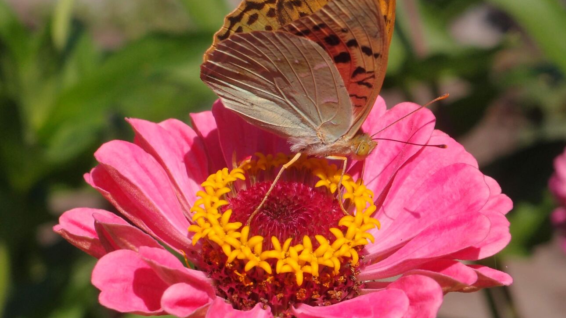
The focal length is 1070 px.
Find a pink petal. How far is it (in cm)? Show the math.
Pixel: (430, 245)
Endpoints: (362, 278), (488, 219)
Size in the image = sqrt((488 - 362)^2 + (278 - 219)^2) = 139 px
Physical size ≈ 1.9 cm
Depth = focal length * physical size / size in the image = 1070 * 1.9 / 139 = 14.6 cm
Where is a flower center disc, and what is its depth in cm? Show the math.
Pixel: (283, 232)
Endpoints: (188, 229), (372, 236)
Size in the image = sqrt((372 - 188)^2 + (236 - 229)^2) = 184 px
Physical size ≈ 2.7 cm
Depth = focal length * physical size / size in the image = 1070 * 2.7 / 184 = 15.7 cm
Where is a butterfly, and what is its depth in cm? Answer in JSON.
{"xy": [312, 53], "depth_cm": 16.2}
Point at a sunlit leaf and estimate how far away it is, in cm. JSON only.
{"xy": [565, 43], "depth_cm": 26.4}
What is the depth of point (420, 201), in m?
0.161
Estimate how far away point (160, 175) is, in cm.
15.9
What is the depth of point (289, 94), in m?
0.173
